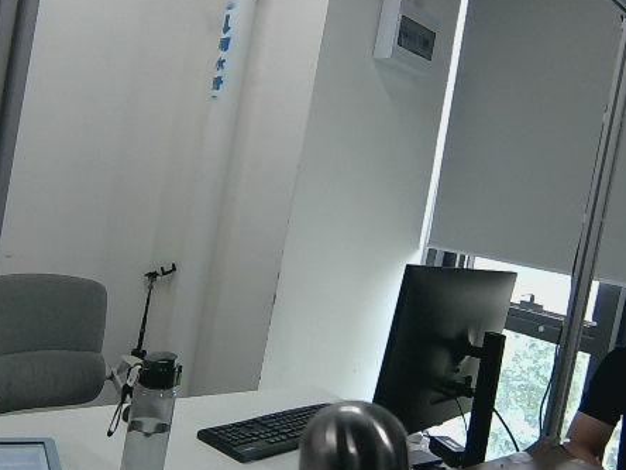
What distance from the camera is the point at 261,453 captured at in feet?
4.25

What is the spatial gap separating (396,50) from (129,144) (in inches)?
45.59

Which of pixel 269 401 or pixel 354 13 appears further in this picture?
pixel 354 13

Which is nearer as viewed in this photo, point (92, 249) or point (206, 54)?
point (92, 249)

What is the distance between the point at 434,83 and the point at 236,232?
1.14 metres

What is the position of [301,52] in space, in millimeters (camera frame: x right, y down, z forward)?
(-45, -679, 2457)

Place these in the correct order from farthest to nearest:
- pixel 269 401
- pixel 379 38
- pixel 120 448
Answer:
pixel 379 38, pixel 269 401, pixel 120 448

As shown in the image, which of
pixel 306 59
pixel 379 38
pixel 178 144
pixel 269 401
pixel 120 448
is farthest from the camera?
pixel 178 144

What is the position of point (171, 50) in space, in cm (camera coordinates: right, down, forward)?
(-59.6, -77.7, 276.3)

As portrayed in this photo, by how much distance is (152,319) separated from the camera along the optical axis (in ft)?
9.44

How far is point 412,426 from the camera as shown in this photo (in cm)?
120.1

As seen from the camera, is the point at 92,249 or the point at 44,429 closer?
the point at 44,429

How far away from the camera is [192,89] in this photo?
9.378ft

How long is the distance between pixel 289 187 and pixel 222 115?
16.88 inches

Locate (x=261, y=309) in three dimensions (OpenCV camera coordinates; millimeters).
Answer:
(-194, 281, 2464)

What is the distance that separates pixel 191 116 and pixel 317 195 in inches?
28.72

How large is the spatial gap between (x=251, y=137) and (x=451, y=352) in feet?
5.01

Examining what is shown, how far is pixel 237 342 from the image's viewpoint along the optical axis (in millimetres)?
2529

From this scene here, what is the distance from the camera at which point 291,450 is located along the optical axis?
4.468ft

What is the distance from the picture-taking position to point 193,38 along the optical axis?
282.9 centimetres

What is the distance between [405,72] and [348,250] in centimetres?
79.6

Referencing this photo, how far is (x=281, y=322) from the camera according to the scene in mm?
2474

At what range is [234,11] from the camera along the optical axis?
2.55m
